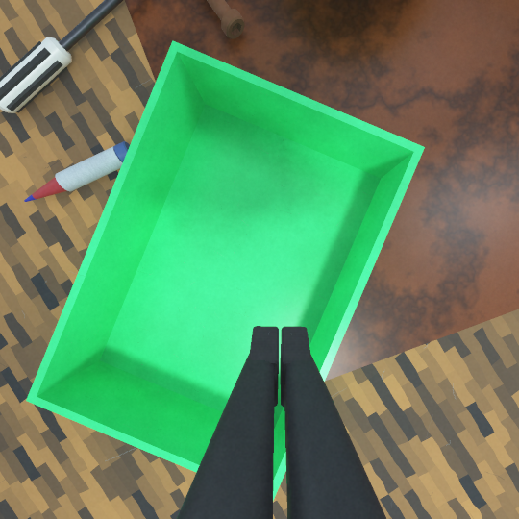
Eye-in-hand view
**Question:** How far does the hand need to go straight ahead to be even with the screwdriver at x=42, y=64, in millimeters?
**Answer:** Approx. 194 mm.

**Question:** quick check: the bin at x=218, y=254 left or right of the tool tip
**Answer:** Left.

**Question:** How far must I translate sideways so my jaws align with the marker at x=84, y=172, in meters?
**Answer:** 0.158 m left.

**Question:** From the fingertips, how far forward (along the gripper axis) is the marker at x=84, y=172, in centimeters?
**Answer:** Approx. 16.3 cm.

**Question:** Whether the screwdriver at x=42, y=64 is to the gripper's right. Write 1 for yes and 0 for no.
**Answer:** 0

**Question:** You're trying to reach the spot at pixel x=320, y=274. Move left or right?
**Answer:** Right.

